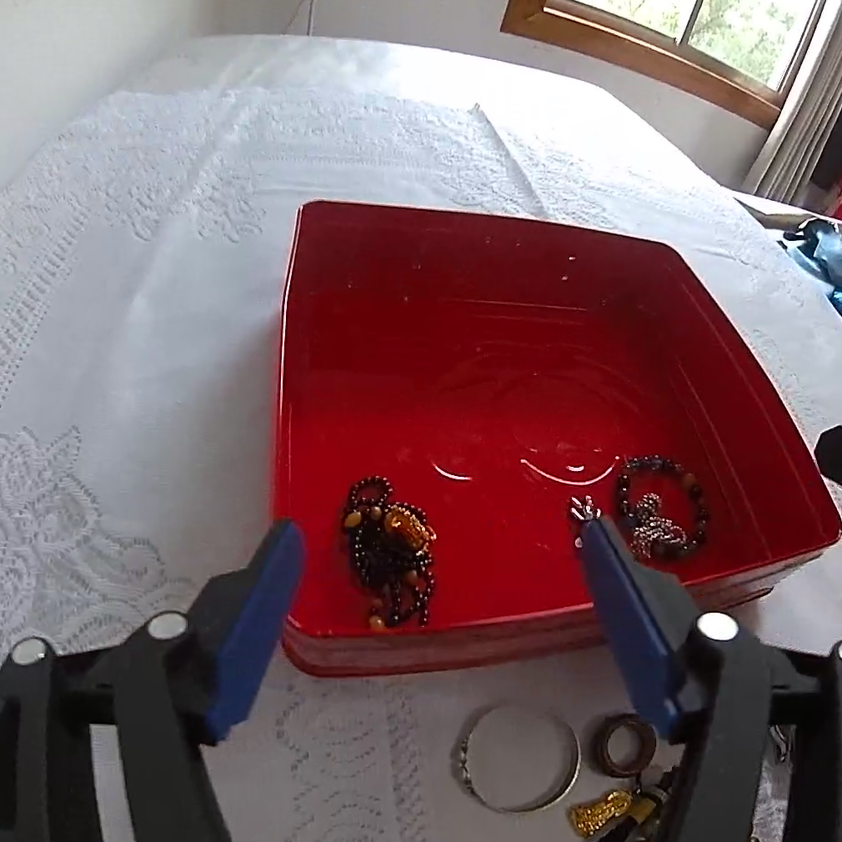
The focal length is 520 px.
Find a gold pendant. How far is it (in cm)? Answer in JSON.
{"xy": [590, 818], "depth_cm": 15.0}
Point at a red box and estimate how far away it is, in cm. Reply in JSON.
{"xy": [488, 363], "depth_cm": 30.6}
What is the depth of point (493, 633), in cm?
14.5
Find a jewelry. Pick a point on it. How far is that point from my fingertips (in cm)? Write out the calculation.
Where the fingertips would meet: pixel (441, 538), depth: about 13.1 cm
Jewelry: pixel (391, 539), depth: about 20.8 cm
Forward = object depth - fingertip depth = 20.8 - 13.1 = 7.7 cm
Right of the fingertips: about -2.1 cm
Down from the fingertips: about 2.1 cm
Distance = sqrt(forward^2 + right^2 + down^2) = sqrt(7.7^2 + (-2.1)^2 + 2.1^2) = 8.3 cm
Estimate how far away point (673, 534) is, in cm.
24.7
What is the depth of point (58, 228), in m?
0.317
